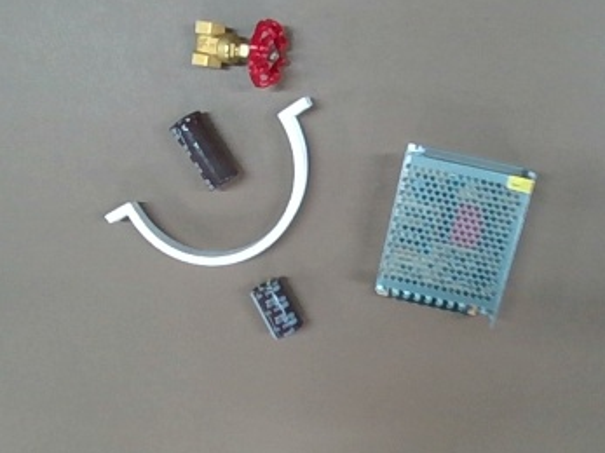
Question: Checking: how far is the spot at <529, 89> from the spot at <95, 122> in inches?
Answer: Roughly 14.3 in

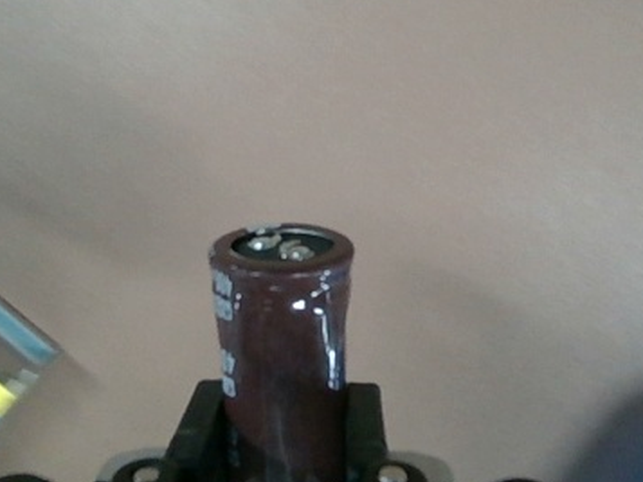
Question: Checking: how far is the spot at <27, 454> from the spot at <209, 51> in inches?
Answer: Roughly 7.4 in

